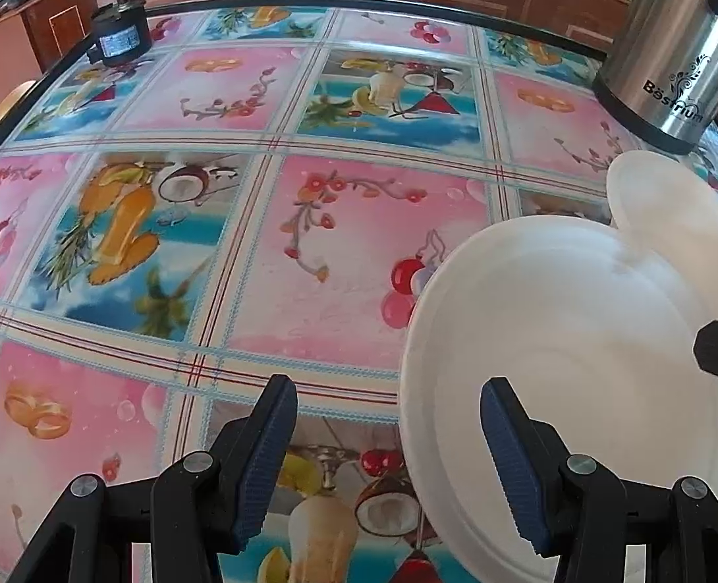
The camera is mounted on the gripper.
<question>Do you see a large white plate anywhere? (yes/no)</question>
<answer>Yes</answer>
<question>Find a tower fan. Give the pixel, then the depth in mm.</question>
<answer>No tower fan in view</answer>
